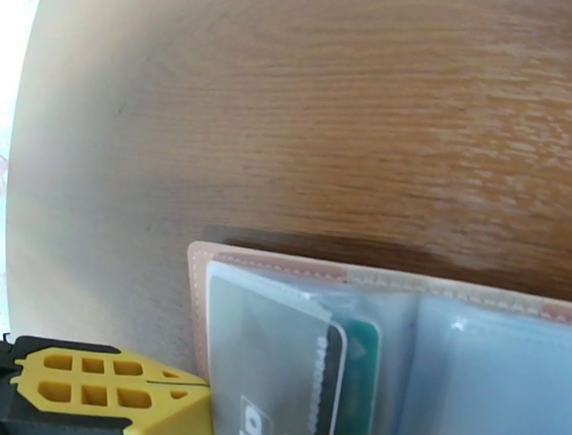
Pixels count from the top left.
For this image, is the camera closer to pixel (x=443, y=392) or not, when compared with pixel (x=195, y=87)? Answer yes or no. Yes.
Please estimate how far pixel (x=486, y=149) lies from pixel (x=443, y=392). In m, please. Leave out the unit. 0.050
Guess how far pixel (x=221, y=364) is from the lens. In m, please. Leave out the unit. 0.107
Pixel (x=415, y=160) from pixel (x=214, y=95), distance (m)? Leave out the unit. 0.074
dist pixel (x=306, y=42) to pixel (x=221, y=364) (m)? Leave out the unit. 0.091
What's the z-distance of pixel (x=214, y=95) from the camera (m)? Leave out the unit. 0.129
How far does the camera sit from pixel (x=415, y=160) (m)? Leave out the unit. 0.083
I'd like the distance from the camera to pixel (x=486, y=149). In m, please. Leave out the unit. 0.072
